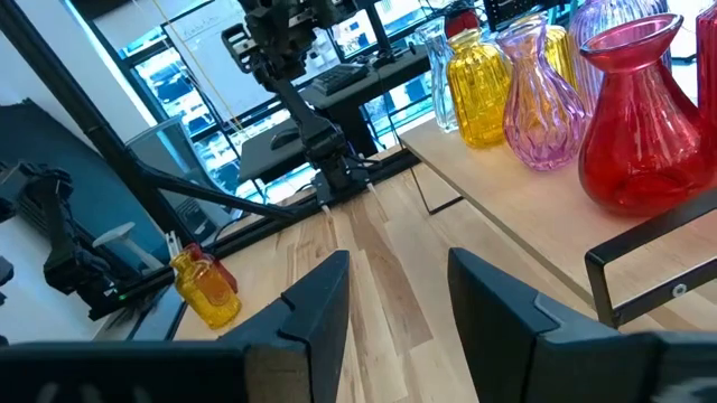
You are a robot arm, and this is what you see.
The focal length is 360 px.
If the end effector should aim straight at the red vase @ x=645, y=151, what in-plane move is needed?
=> right by 13.6 centimetres, up by 1.4 centimetres
If the end effector should aim straight at the yellow vase @ x=478, y=78, what in-plane move is needed?
=> right by 9.8 centimetres, up by 4.4 centimetres
How much farther forward along the tool axis is the yellow vase @ x=478, y=78 than the fingertips?
=> approx. 27.7 centimetres
